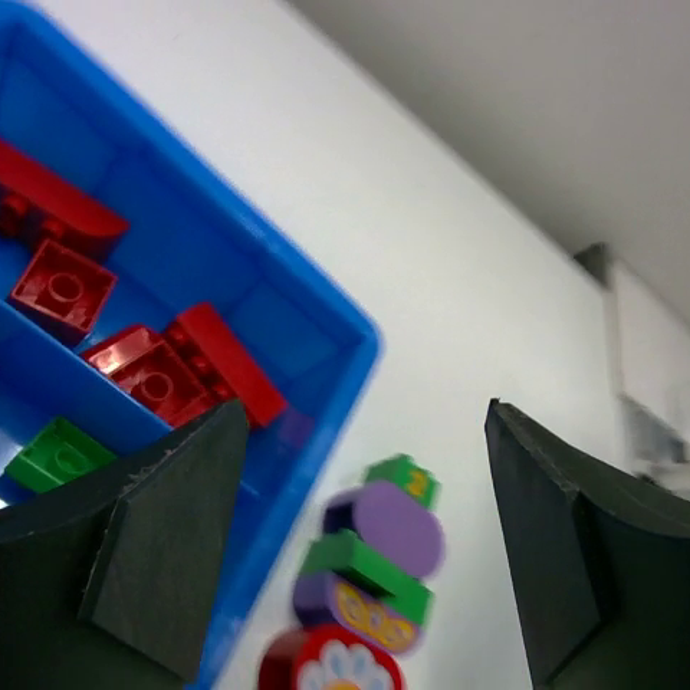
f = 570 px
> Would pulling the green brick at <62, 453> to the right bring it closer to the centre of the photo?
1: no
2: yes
2
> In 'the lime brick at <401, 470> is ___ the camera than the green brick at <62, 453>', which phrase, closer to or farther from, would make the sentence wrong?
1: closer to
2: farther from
1
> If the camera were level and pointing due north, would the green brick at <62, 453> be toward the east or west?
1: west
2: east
1
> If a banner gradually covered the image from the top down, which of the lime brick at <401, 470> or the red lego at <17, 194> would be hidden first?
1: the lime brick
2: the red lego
2
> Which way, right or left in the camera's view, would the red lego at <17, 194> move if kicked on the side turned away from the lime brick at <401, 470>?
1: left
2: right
2
